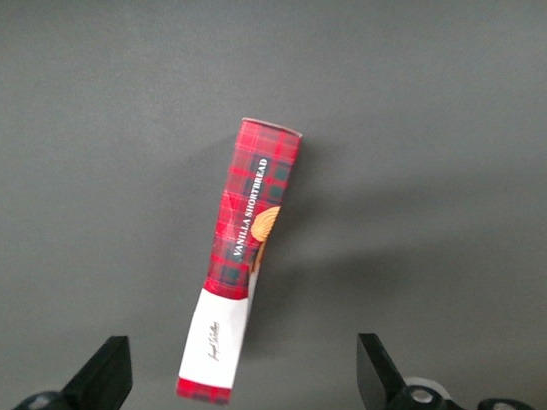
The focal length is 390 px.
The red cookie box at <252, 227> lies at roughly 0.258 m from the camera.
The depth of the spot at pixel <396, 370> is 0.117 m.
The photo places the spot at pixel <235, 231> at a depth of 0.257 m.
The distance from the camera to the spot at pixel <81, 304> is 0.374 m.
